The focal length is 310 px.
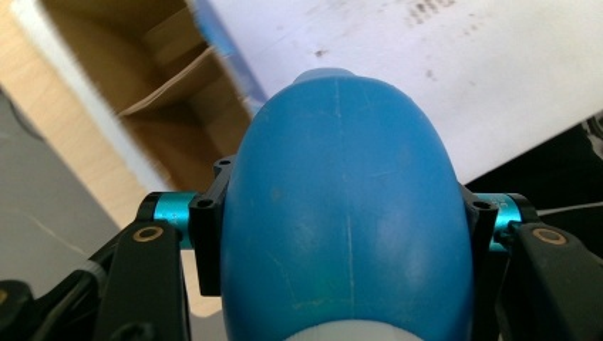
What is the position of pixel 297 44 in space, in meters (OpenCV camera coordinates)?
(-0.003, -0.158, 0.389)

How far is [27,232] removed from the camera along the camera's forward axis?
1267mm

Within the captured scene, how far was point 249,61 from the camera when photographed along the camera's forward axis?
1.291 ft

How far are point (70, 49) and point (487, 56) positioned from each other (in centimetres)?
45.0

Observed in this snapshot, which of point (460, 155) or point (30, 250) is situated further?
point (30, 250)

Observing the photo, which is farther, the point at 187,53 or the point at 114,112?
the point at 187,53

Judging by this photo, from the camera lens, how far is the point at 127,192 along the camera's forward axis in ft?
1.50

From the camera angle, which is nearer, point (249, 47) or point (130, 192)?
point (249, 47)

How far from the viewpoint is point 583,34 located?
0.39 meters

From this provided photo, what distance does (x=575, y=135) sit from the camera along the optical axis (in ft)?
1.63

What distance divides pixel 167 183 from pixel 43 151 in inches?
50.07

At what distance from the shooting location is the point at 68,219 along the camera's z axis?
4.094 ft

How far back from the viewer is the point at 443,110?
0.41 metres

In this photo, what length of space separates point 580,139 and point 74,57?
684 millimetres

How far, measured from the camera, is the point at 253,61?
1.291 feet

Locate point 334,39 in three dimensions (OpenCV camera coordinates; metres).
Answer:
(0.044, -0.165, 0.387)

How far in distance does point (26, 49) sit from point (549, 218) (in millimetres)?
829
